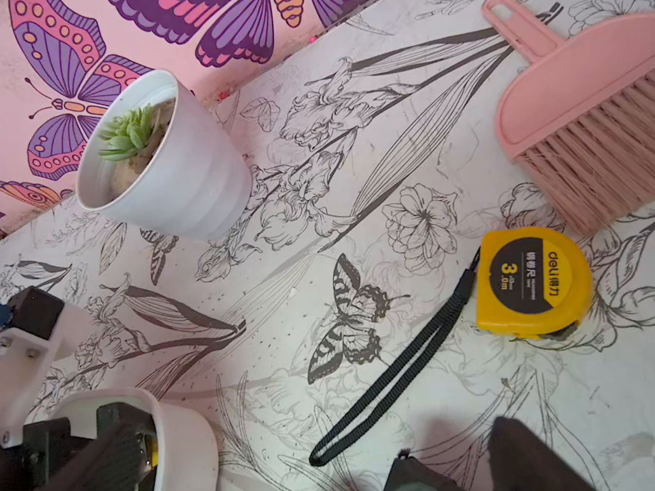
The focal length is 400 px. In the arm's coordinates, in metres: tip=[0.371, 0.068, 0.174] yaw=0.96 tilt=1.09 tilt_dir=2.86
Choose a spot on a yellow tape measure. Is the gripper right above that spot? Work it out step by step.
Yellow tape measure: pixel (532, 277)
Where the gripper would land: (474, 460)
Error right in the image ≈ 0.051 m
Error up in the image ≈ 0.077 m
Image right, in the arm's axes = (cos(yaw), sin(yaw)) = (cos(0.96), sin(0.96)) = (0.574, 0.819)
Image up, in the arm's axes = (-sin(yaw), cos(yaw)) = (-0.819, 0.574)
Move = error right · image right + error up · image up = 0.051 · (0.574, 0.819) + 0.077 · (-0.819, 0.574) = (-0.034, 0.086) m
New position = tip + move = (0.371, 0.068) + (-0.034, 0.086) = (0.337, 0.154) m
Length of the move = √((-0.034)² + 0.086²) = 0.092 m
Lined up (within 0.02 m)? 0.092 ≥ 0.02, so no
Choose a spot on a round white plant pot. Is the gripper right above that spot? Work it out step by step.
Round white plant pot: pixel (187, 199)
Where the gripper would land: (474, 460)
Error right in the image ≈ -0.180 m
Error up in the image ≈ 0.175 m
Image right, in the arm's axes = (cos(yaw), sin(yaw)) = (cos(0.96), sin(0.96)) = (0.574, 0.819)
Image up, in the arm's axes = (-sin(yaw), cos(yaw)) = (-0.819, 0.574)
Move = error right · image right + error up · image up = -0.180 · (0.574, 0.819) + 0.175 · (-0.819, 0.574) = (-0.247, -0.047) m
New position = tip + move = (0.371, 0.068) + (-0.247, -0.047) = (0.124, 0.021) m
Length of the move = √((-0.247)² + (-0.047)²) = 0.251 m
Lined up (within 0.02 m)? 0.251 ≥ 0.02, so no
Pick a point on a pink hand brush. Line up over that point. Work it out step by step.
Pink hand brush: pixel (634, 103)
Where the gripper would land: (474, 460)
Error right in the image ≈ 0.127 m
Error up in the image ≈ 0.168 m
Image right, in the arm's axes = (cos(yaw), sin(yaw)) = (cos(0.96), sin(0.96)) = (0.574, 0.819)
Image up, in the arm's axes = (-sin(yaw), cos(yaw)) = (-0.819, 0.574)
Move = error right · image right + error up · image up = 0.127 · (0.574, 0.819) + 0.168 · (-0.819, 0.574) = (-0.065, 0.200) m
New position = tip + move = (0.371, 0.068) + (-0.065, 0.200) = (0.306, 0.268) m
Length of the move = √((-0.065)² + 0.200²) = 0.210 m
Lined up before the move (within 0.02 m)? 0.210 ≥ 0.02, so no
